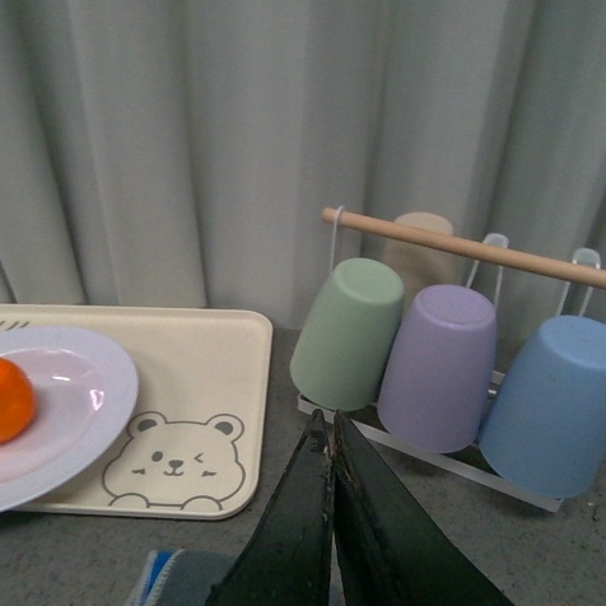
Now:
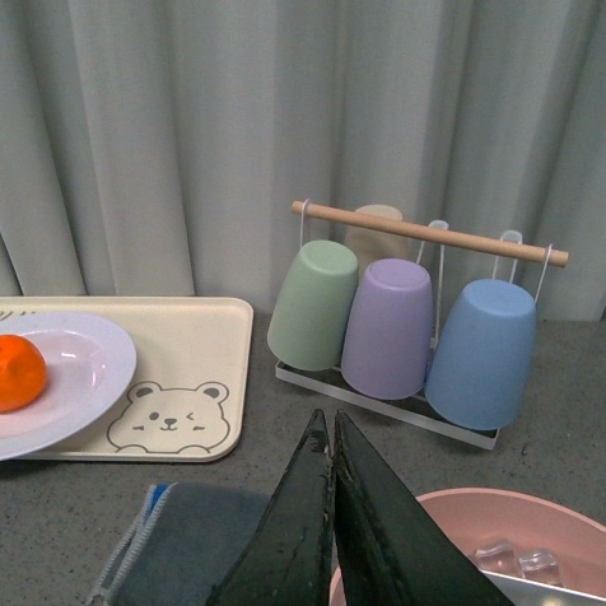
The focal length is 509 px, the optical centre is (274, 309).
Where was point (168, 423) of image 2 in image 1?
[173, 466]
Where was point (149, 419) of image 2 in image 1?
[151, 460]
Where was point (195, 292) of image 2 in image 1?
[207, 302]
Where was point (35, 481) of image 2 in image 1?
[15, 538]
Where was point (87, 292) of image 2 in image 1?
[86, 298]
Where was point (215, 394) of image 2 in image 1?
[228, 429]
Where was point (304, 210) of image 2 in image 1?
[338, 219]
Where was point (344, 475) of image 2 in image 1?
on the gripper
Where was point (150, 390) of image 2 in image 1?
[154, 422]
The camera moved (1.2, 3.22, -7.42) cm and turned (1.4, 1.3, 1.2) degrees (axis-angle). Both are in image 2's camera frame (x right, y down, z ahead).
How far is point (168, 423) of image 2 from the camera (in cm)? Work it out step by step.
Match in image 1: (173, 466)
Lens distortion: small
Without the rotation = (173, 466) rotated by (-1.4, -1.3, -1.2) degrees = (164, 483)
Disparity in y = 483 - 423 = 60 px
Pixels from centre = 483 - 309 = 174 px
Depth = (focal length × move down - pixels from centre × move ahead) / disparity = (509 × 3.22 - 174 × (-7.42)) / 60 = (1638.98 - (-1291.08)) / 60 = 2930.06 / 60 = 48.8 cm
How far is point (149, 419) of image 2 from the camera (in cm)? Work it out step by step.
Match in image 1: (151, 460)
Lens distortion: small
Without the rotation = (151, 460) rotated by (-1.4, -1.3, -1.2) degrees = (141, 477)
Disparity in y = 477 - 419 = 58 px
Pixels from centre = 477 - 309 = 168 px
Depth = (focal length × move down - pixels from centre × move ahead) / disparity = (509 × 3.22 - 168 × (-7.42)) / 58 = (1638.98 - (-1246.56)) / 58 = 2885.54 / 58 = 49.8 cm
